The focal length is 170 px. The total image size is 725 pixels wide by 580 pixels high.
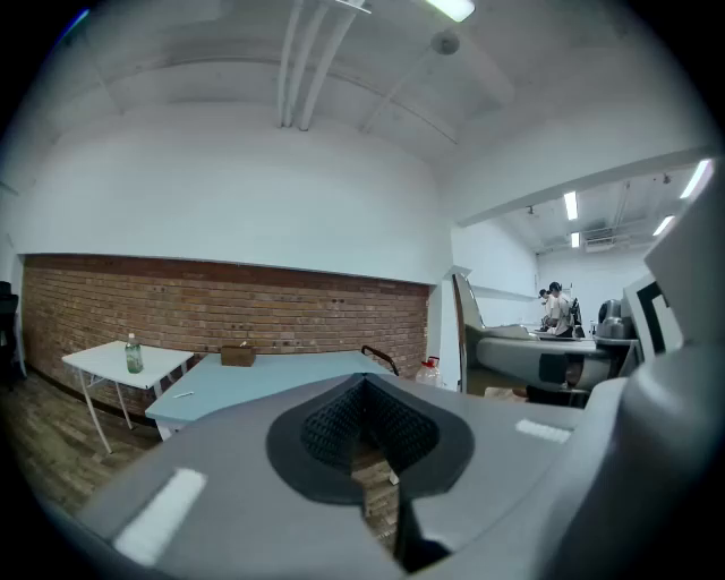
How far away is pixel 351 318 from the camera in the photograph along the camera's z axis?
4.852ft

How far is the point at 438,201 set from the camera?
1.930m

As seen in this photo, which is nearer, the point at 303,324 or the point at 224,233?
the point at 224,233

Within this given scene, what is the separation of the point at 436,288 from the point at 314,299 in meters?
1.305

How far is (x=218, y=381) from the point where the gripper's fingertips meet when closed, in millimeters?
1002

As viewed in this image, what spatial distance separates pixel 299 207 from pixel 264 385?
120.7 centimetres

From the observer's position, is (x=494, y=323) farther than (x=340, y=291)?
Yes

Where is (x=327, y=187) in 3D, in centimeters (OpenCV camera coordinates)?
(-28.6, -86.3, 130.0)

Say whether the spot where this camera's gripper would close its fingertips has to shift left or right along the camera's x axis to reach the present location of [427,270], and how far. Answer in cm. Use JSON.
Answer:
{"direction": "right", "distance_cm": 68.7}

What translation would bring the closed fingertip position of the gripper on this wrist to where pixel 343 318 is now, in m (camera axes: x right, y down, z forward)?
(-0.163, 0.200, 1.338)

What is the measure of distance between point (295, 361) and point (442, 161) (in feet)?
9.230

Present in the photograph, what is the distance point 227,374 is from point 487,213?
254.3 cm

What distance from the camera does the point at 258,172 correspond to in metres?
1.056

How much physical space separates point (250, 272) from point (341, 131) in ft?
5.394

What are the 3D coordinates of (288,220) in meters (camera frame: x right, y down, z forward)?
(-0.544, -0.513, 1.155)

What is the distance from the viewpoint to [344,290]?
1468 mm

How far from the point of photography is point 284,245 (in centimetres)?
114.0

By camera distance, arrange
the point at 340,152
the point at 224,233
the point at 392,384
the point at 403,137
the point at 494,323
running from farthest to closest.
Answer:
the point at 494,323 > the point at 403,137 > the point at 340,152 > the point at 224,233 > the point at 392,384

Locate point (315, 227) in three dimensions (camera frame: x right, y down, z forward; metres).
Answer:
(-0.356, -0.480, 1.243)

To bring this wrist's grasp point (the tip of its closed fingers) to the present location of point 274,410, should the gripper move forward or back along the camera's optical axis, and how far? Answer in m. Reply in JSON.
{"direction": "back", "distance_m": 0.052}

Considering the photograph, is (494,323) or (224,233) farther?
(494,323)

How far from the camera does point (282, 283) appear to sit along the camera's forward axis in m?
1.248

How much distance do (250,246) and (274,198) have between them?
407 millimetres

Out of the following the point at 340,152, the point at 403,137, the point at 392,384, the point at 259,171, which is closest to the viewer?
the point at 392,384

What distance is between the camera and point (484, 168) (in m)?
1.390

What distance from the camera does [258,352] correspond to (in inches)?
44.56

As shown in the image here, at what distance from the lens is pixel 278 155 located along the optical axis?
111.9 centimetres
